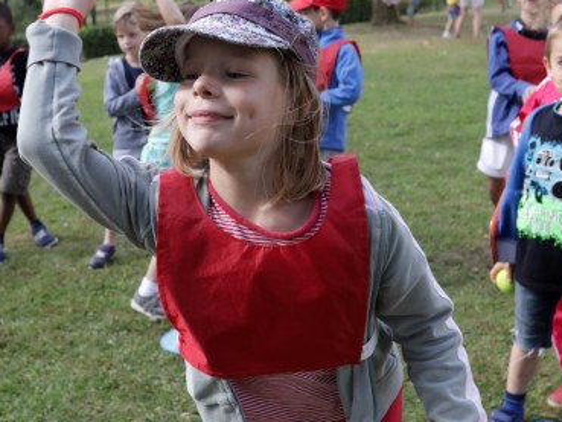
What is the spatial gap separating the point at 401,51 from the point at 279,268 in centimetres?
1798

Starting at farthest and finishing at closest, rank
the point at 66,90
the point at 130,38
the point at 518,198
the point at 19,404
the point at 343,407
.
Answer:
the point at 130,38 → the point at 19,404 → the point at 518,198 → the point at 343,407 → the point at 66,90

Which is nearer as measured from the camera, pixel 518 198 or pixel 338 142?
pixel 518 198

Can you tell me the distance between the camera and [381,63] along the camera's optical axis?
17.3m

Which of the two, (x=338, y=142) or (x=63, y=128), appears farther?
(x=338, y=142)

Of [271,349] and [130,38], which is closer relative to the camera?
[271,349]

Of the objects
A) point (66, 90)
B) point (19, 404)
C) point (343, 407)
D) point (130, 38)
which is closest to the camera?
point (66, 90)

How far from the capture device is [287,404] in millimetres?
2065

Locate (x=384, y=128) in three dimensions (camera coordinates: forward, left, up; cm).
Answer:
(1062, -132, 106)

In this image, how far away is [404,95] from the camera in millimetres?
13071

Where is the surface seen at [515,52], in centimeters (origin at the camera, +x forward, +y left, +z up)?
(490, -137, 93)

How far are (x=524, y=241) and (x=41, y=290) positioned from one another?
354 centimetres

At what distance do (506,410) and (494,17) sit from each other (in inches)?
935

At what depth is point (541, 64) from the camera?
489 cm

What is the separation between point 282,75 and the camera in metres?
1.80

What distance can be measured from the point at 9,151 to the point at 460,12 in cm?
1619

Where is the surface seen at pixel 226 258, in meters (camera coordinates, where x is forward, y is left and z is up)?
(1.80, 0.12, -0.10)

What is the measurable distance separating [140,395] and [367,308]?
8.60 feet

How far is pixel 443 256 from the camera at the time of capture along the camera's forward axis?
6063 mm

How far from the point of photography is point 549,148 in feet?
11.0

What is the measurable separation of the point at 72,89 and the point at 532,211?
2.29 metres

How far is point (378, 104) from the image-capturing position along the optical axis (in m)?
12.4

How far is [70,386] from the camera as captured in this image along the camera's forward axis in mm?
4353
